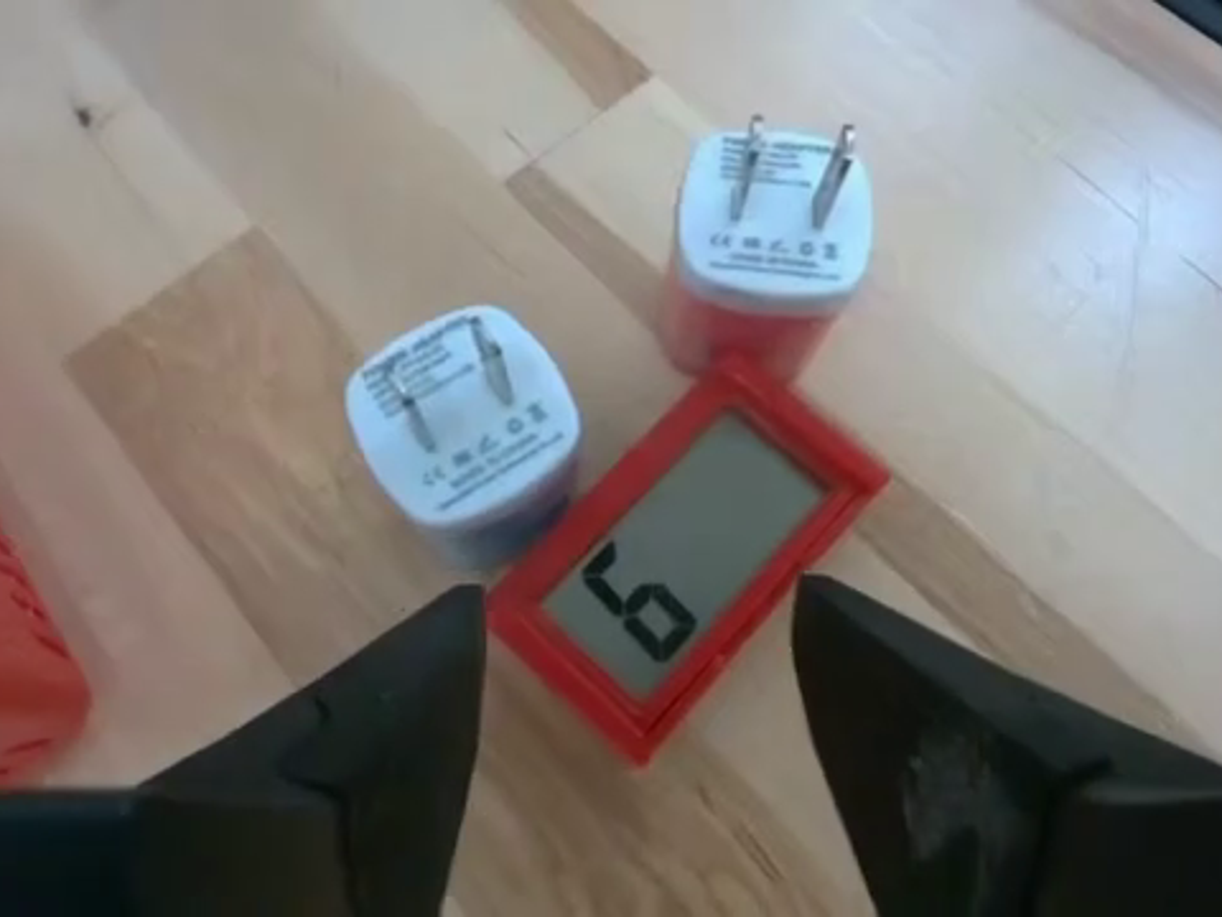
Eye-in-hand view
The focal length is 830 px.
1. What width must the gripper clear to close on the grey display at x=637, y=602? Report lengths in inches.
0.8 inches.
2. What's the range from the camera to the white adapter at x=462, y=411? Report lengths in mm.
117 millimetres.
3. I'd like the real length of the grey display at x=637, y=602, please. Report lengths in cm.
4.5 centimetres.
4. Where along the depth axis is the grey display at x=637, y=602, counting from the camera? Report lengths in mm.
129 millimetres.
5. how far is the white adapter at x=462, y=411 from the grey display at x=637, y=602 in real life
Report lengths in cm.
4.0 centimetres.
